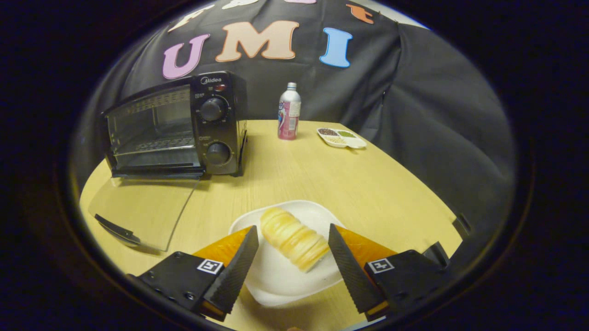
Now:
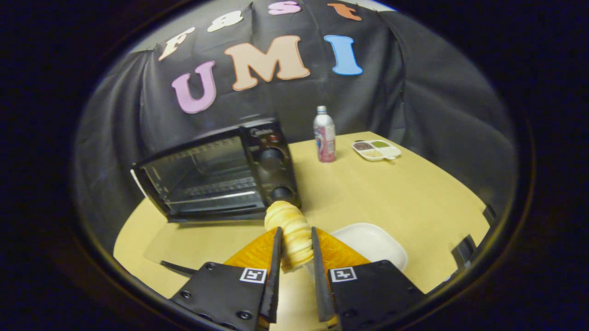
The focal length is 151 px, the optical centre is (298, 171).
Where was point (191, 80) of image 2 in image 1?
[182, 49]
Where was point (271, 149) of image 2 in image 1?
[216, 98]
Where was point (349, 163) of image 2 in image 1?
[308, 145]
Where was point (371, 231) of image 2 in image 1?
[312, 211]
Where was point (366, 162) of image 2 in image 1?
[327, 147]
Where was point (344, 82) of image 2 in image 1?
[327, 71]
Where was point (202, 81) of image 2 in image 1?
[191, 51]
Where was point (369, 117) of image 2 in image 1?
[343, 110]
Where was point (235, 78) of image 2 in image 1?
[221, 50]
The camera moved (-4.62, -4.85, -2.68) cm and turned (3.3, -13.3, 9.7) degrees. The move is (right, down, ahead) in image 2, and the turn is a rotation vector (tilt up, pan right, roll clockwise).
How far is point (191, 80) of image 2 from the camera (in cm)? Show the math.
Same point in image 1: (182, 49)
Lens distortion: too large to triangulate
Estimated depth ~ 47.3 cm
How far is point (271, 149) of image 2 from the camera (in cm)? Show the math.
Same point in image 1: (216, 98)
Lens distortion: too large to triangulate
Estimated depth ~ 20.6 cm
